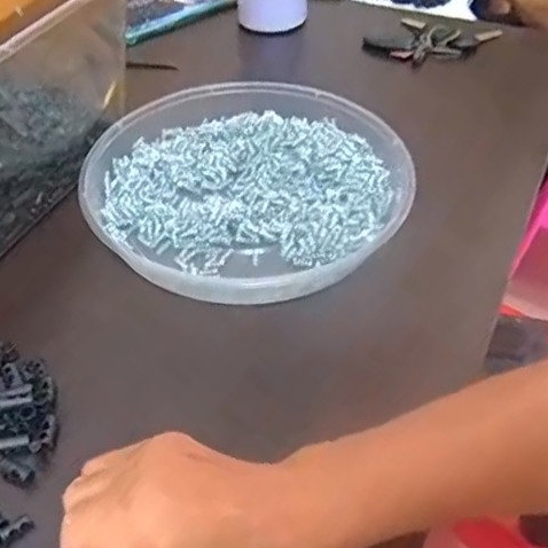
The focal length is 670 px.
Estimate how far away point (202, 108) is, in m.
0.488
